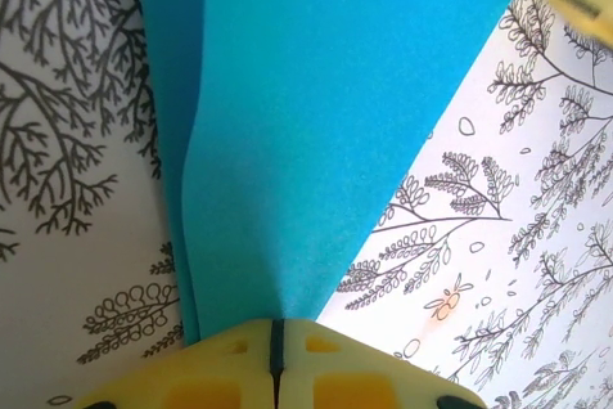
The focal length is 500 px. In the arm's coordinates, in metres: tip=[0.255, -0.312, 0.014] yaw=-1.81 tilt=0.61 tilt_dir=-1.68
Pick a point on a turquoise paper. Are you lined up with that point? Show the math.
Turquoise paper: at (314, 34)
Spot straight below the gripper: (270, 339)
Error right in the image ~ 0.008 m
Error up in the image ~ 0.056 m
Image right, in the arm's axes = (cos(yaw), sin(yaw)) = (cos(-1.81), sin(-1.81)) = (-0.237, -0.972)
Image up, in the arm's axes = (-sin(yaw), cos(yaw)) = (0.972, -0.237)
Move = error right * image right + error up * image up = 0.008 * (-0.237, -0.972) + 0.056 * (0.972, -0.237) = (0.053, -0.021) m
New position = tip + move = (0.255, -0.312) + (0.053, -0.021) = (0.308, -0.333) m
Length of the move = sqrt(0.053**2 + (-0.021)**2) = 0.057 m
Lined up (within 0.02 m)? 0.057 >= 0.02, so no
